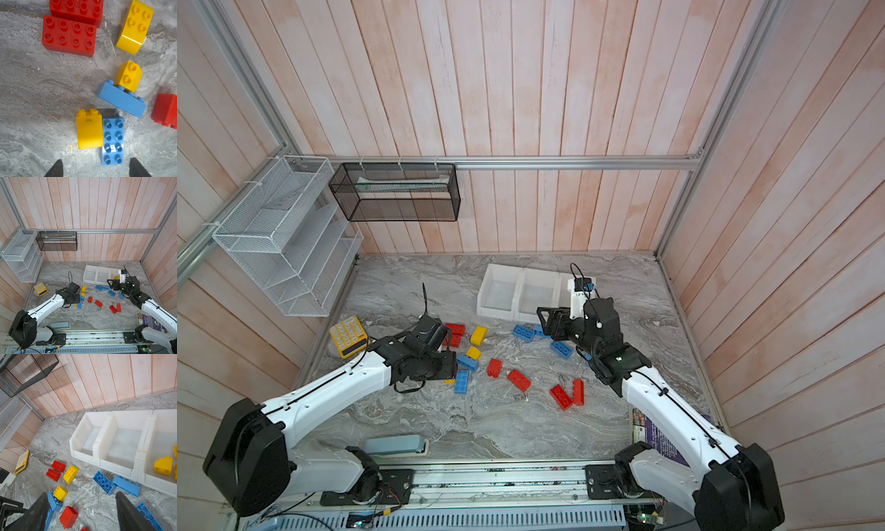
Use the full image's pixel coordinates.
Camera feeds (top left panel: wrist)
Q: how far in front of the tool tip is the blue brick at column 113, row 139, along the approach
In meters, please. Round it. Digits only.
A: 0.06
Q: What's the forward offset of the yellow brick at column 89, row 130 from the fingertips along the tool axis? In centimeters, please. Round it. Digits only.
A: 5
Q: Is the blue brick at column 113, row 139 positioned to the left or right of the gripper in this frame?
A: right
